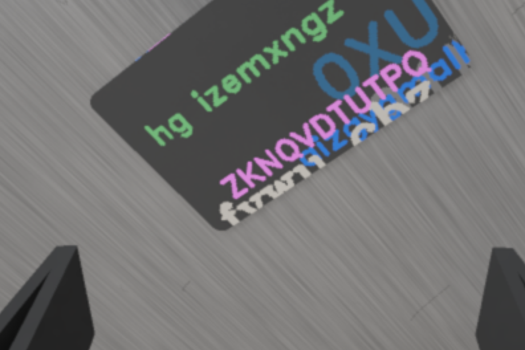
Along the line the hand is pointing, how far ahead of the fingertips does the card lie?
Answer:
around 77mm
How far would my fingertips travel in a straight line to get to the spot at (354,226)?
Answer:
around 91mm
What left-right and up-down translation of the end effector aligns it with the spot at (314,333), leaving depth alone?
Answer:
right by 8mm, then down by 88mm
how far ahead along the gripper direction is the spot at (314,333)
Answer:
around 76mm
